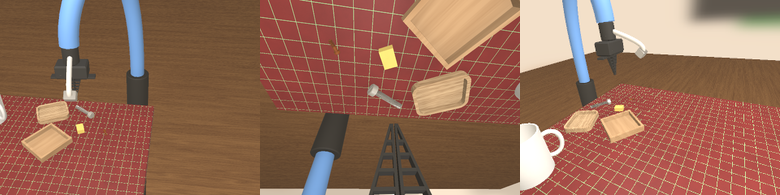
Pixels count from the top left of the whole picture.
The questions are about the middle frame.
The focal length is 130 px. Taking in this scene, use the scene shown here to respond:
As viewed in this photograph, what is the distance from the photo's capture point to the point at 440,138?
206.5 cm

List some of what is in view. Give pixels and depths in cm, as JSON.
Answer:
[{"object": "bolt", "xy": [375, 92], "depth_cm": 23.5}, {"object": "tray", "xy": [462, 17], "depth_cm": 18.1}, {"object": "block", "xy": [388, 57], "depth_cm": 19.9}]

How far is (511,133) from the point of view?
206.6cm

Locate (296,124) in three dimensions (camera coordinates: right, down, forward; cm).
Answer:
(-120.1, 34.4, 162.3)

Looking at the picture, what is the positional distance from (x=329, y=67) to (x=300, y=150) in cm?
248.1

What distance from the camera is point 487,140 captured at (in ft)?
7.134

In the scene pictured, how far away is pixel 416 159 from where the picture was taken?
2.539m

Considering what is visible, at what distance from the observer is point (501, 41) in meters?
0.211

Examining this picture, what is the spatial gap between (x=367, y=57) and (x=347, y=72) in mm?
47

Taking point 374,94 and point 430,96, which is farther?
point 430,96

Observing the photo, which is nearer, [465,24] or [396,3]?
[396,3]

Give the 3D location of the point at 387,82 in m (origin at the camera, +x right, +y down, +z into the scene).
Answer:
(-0.006, -0.028, 0.248)

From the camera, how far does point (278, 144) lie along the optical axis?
191.6cm

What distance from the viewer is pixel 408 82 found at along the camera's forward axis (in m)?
0.251

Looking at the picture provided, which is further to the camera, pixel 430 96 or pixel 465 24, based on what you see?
pixel 430 96

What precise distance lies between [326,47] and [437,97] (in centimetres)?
22.4

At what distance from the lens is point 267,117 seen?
1.501 metres

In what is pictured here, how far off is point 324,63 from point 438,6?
18.6 centimetres
